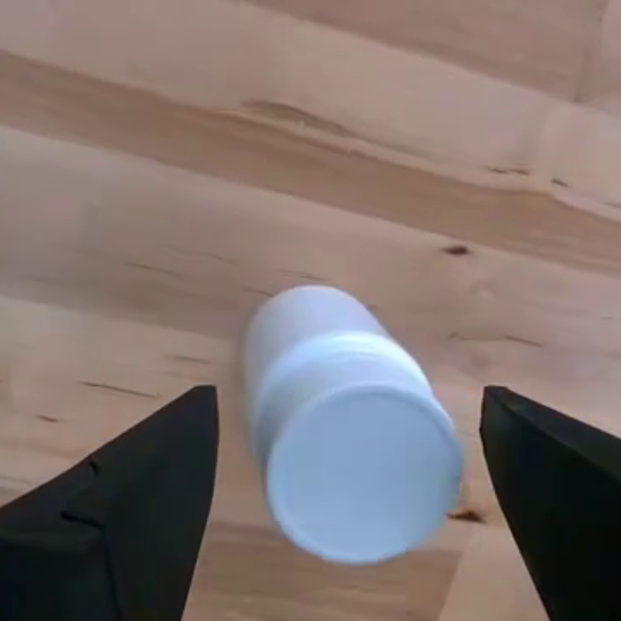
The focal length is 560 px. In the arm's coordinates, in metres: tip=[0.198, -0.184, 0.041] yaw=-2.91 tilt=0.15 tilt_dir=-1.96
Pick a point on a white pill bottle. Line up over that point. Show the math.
White pill bottle: pixel (345, 423)
Going straight down, the gripper lands at: (358, 405)
Error right in the picture ≈ -0.005 m
Error up in the picture ≈ 0.004 m
Picture right, in the arm's axes = (cos(yaw), sin(yaw)) = (cos(-2.91), sin(-2.91)) = (-0.973, -0.230)
Picture up, in the arm's axes = (-sin(yaw), cos(yaw)) = (0.230, -0.973)
Move = error right * picture right + error up * picture up = -0.005 * (-0.973, -0.230) + 0.004 * (0.230, -0.973) = (0.006, -0.003) m
Goal = tip + move = (0.198, -0.184) + (0.006, -0.003) = (0.204, -0.187) m
Distance to move = sqrt(0.006^2 + (-0.003)^2) = 0.007 m
Lined up before moving (within 0.02 m)? 0.007 < 0.02, so yes
